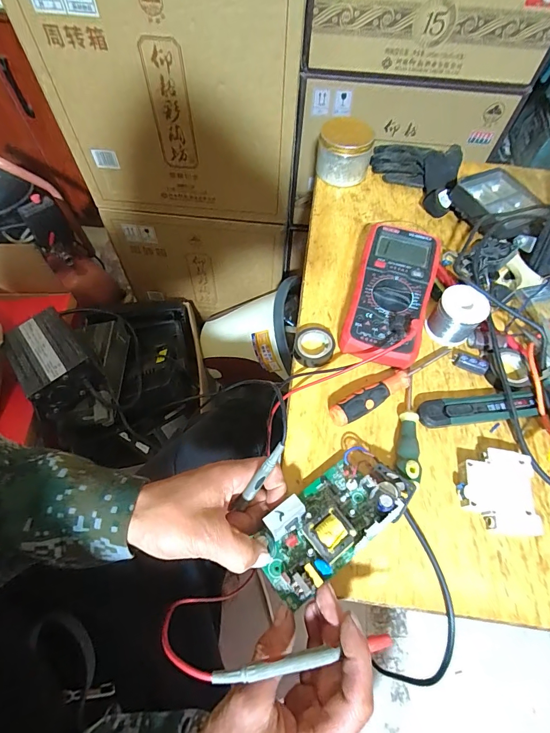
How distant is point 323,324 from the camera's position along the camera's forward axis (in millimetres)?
458

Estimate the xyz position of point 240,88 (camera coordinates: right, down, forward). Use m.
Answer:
(-0.049, -0.399, 0.519)

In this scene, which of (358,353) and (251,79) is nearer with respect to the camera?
(358,353)

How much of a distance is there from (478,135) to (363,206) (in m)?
0.308

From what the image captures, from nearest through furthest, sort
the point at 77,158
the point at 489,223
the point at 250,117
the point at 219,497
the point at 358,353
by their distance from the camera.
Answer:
1. the point at 219,497
2. the point at 358,353
3. the point at 489,223
4. the point at 250,117
5. the point at 77,158

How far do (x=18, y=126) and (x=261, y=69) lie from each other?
82.1 centimetres

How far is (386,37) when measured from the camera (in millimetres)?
555

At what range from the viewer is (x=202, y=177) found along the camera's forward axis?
2.125 ft

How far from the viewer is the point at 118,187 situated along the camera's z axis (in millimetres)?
673

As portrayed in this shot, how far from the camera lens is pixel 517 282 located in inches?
18.70

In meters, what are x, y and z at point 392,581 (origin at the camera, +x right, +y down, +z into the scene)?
(0.105, 0.193, 0.325)

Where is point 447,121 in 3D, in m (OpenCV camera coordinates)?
(0.307, -0.437, 0.647)

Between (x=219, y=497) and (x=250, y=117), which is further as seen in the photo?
(x=250, y=117)

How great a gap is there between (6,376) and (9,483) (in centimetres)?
45.9

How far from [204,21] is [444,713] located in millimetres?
1199

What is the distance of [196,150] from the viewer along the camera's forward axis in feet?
1.982

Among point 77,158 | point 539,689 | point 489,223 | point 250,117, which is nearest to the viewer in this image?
point 489,223

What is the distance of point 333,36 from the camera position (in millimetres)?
559

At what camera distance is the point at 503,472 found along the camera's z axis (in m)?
0.354

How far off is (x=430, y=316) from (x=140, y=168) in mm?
549

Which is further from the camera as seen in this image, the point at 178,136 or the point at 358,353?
the point at 178,136

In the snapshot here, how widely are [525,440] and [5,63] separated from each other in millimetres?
1228

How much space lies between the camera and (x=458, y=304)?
1.370 feet
